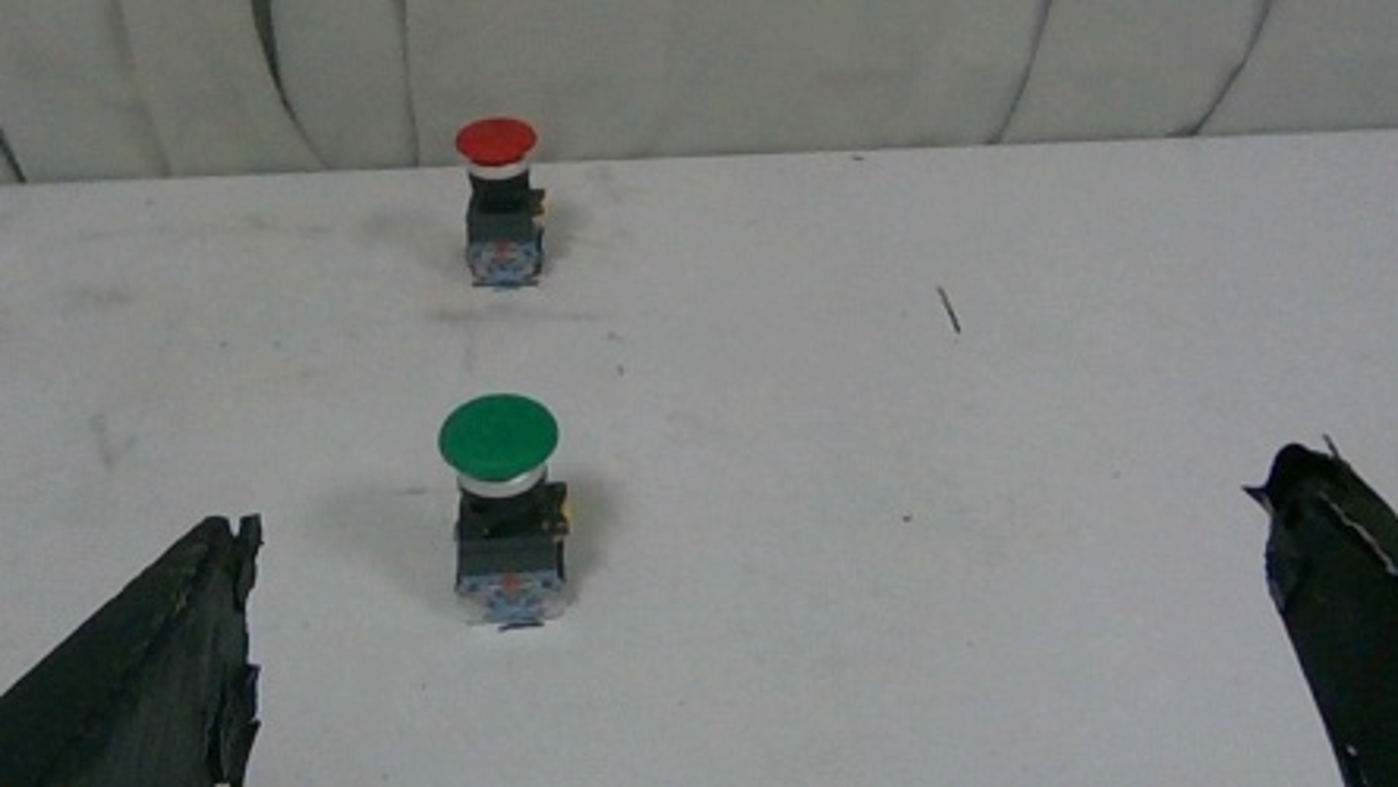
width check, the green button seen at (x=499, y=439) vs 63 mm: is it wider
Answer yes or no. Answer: no
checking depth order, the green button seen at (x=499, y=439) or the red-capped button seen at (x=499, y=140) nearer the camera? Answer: the green button
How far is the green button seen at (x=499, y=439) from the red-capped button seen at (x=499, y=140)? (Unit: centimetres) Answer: approx. 21.5 cm
